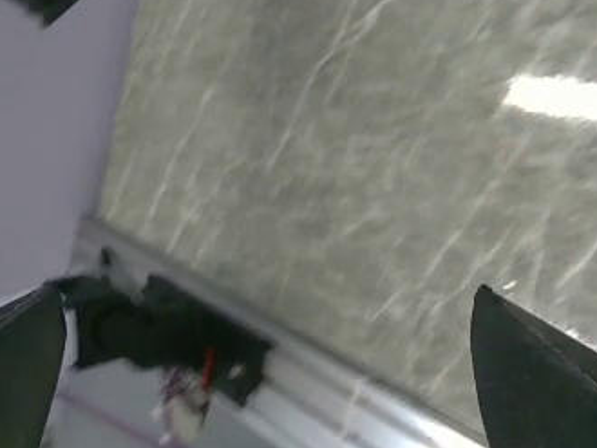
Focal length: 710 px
1. Check whether point column 62, row 250 lies at a greater depth than point column 549, row 138. Return a boolean.
True
